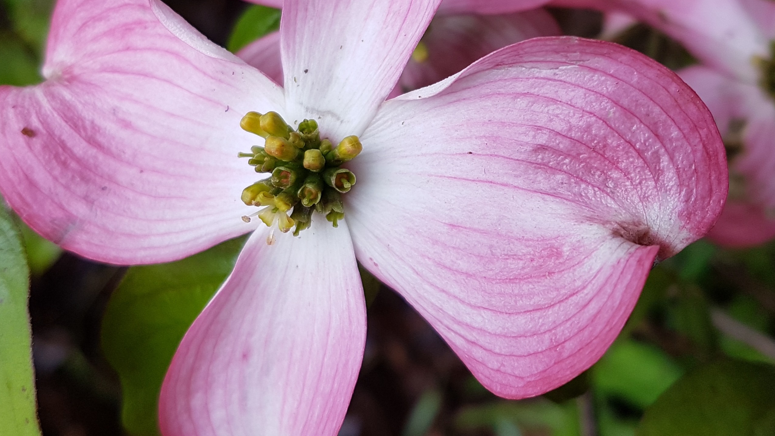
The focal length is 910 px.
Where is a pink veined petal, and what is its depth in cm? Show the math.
Location: (536, 202)
Opposite edges: (393, 287), (699, 99)
Span in the image = √((699 - 393)² + (287 - 99)²) = 359 px
Real span ≈ 4.0 cm
Distance = focal length × real span / span in the image = 910 × 4.0 / 359 = 10.1 cm
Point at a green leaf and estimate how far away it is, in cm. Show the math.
Location: (159, 325)
Opposite edges: (124, 426), (225, 242)
Span in the image = √((225 - 124)² + (426 - 242)²) = 210 px
Real span ≈ 2.7 cm
Distance = focal length × real span / span in the image = 910 × 2.7 / 210 = 11.7 cm
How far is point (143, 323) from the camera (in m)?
0.118
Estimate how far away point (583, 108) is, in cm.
9.8
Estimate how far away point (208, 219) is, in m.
0.115
